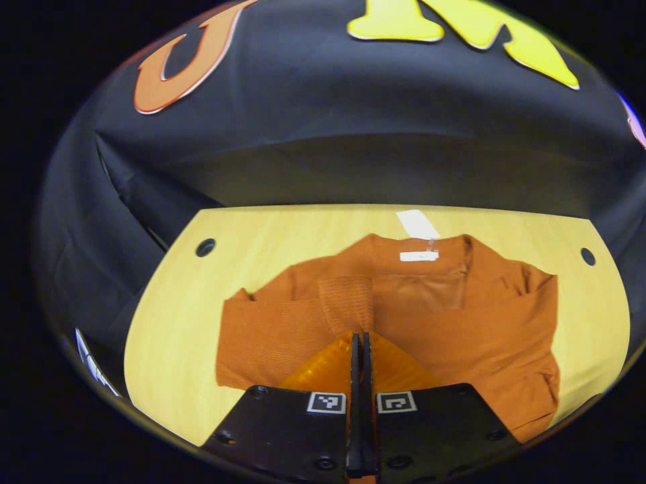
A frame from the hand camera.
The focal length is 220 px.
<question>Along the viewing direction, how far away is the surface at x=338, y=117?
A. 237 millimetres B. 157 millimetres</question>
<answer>A</answer>
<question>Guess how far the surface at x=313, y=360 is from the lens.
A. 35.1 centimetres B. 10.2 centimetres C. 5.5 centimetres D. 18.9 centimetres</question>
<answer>B</answer>
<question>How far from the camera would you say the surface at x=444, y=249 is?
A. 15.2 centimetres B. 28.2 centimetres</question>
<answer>B</answer>
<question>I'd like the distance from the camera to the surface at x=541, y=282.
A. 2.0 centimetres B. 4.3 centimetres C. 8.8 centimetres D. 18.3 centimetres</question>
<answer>D</answer>
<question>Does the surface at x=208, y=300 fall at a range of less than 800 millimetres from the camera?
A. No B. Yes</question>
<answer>B</answer>
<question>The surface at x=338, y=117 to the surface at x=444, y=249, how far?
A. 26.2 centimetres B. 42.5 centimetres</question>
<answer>A</answer>
